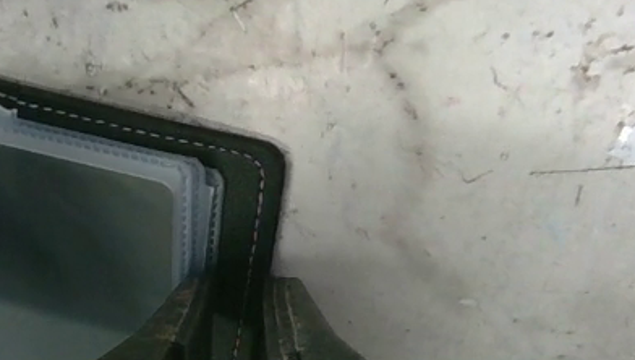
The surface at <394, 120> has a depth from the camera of 131 millimetres.
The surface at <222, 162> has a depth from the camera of 138 millimetres.
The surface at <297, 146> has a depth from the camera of 138 millimetres.
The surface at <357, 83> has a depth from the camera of 130 millimetres.
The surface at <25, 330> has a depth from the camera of 163 millimetres.
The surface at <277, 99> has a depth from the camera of 135 millimetres.
